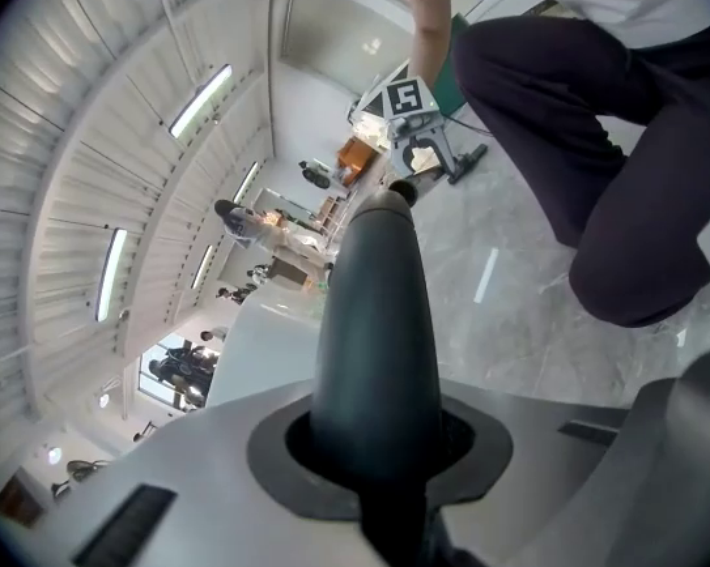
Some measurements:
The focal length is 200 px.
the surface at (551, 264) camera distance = 353mm
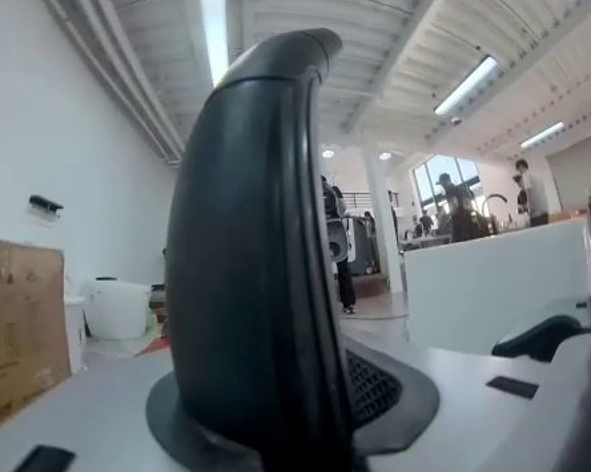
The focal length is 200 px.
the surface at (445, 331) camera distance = 671mm
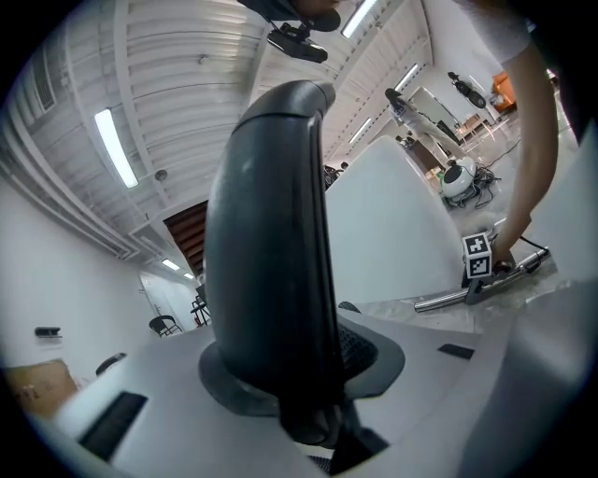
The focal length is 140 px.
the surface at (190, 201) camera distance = 2472mm
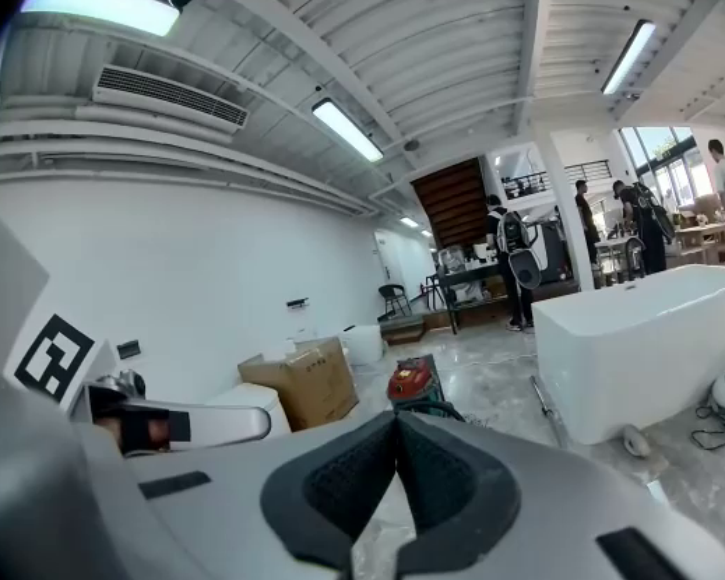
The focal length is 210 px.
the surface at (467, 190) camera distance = 3665mm
